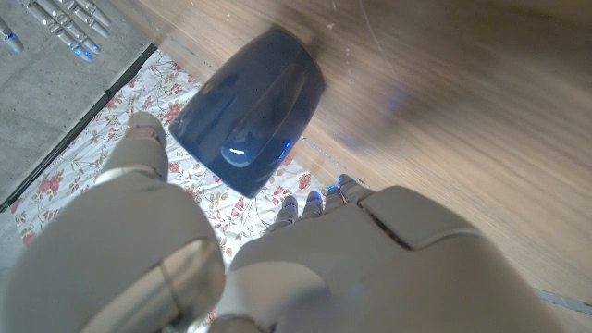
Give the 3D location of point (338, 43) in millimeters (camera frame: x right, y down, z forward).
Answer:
(28, -71, 126)

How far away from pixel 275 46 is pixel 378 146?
0.389 ft

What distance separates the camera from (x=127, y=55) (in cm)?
86.9

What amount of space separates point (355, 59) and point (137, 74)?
1019mm

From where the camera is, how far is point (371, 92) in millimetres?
139

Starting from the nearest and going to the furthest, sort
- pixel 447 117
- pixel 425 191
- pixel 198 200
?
pixel 447 117, pixel 425 191, pixel 198 200

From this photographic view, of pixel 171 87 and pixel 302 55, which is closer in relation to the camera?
pixel 302 55

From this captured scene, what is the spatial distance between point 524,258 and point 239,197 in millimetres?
565

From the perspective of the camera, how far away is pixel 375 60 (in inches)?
4.56

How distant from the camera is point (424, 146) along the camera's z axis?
0.475 feet

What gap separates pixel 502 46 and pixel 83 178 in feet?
3.63

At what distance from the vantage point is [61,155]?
33.00 inches

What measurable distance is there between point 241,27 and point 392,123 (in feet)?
0.52

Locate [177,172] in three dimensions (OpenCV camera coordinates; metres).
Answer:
(-0.384, 0.004, 0.695)

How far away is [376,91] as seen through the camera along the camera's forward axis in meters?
0.13

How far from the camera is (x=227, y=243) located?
588 millimetres

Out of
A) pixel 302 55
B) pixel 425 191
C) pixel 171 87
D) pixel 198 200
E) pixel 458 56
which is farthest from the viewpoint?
pixel 171 87

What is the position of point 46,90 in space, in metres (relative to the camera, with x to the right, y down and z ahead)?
(-0.913, -0.278, 0.774)

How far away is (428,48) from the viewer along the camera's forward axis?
9.0cm

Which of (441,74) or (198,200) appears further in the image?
(198,200)

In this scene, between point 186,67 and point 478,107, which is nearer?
point 478,107

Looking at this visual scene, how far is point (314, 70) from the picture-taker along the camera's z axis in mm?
153

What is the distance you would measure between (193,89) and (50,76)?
1.748 feet
